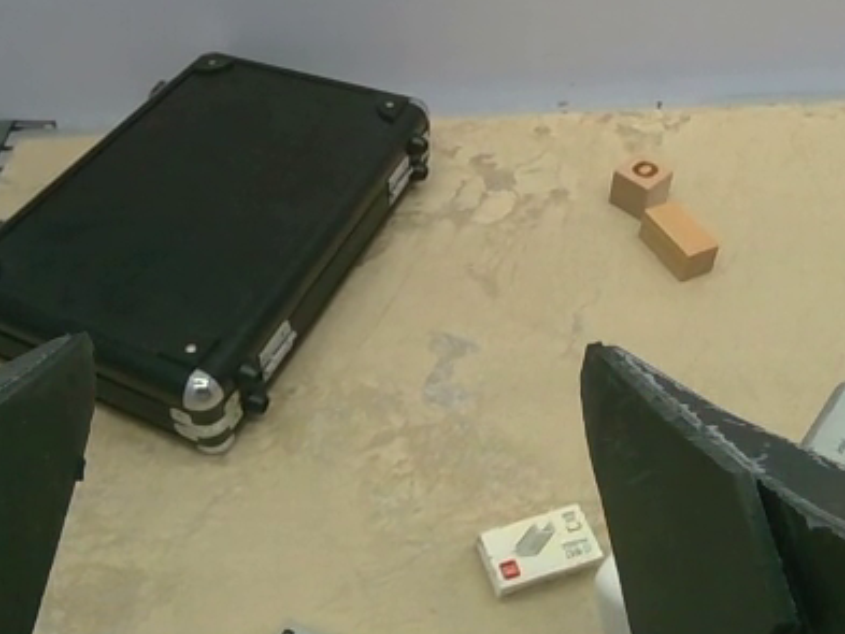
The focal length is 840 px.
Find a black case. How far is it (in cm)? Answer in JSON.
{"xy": [201, 237], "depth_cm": 51.8}
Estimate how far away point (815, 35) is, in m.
0.70
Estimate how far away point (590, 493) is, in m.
0.45
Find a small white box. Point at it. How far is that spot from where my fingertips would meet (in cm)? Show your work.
Where the fingertips would meet: at (337, 360), depth: about 14.8 cm
Small white box: at (549, 546), depth: about 40.9 cm
Ahead = object depth - fingertip depth = 40.9 - 14.8 = 26.1 cm
Right of the fingertips: about 8.9 cm
Down from the fingertips: about 13.5 cm
Straight-line distance = sqrt(ahead^2 + right^2 + down^2) = sqrt(26.1^2 + 8.9^2 + 13.5^2) = 30.7 cm
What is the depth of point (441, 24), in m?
0.69
